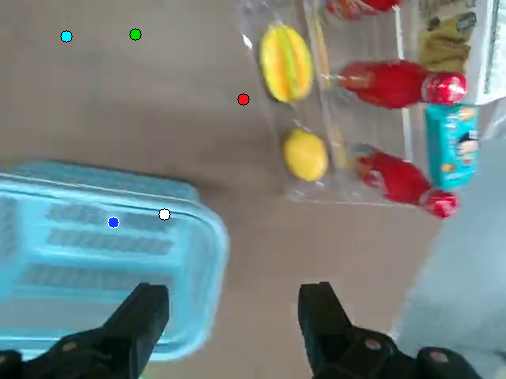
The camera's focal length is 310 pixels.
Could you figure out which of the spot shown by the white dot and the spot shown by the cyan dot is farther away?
That would be the spot shown by the cyan dot.
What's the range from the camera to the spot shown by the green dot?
It's about 42.2 cm away.
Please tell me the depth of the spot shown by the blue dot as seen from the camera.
About 51.3 cm from the camera.
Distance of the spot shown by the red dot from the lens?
Its depth is about 48.2 cm.
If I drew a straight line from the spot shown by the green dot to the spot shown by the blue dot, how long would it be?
About 29.5 cm.
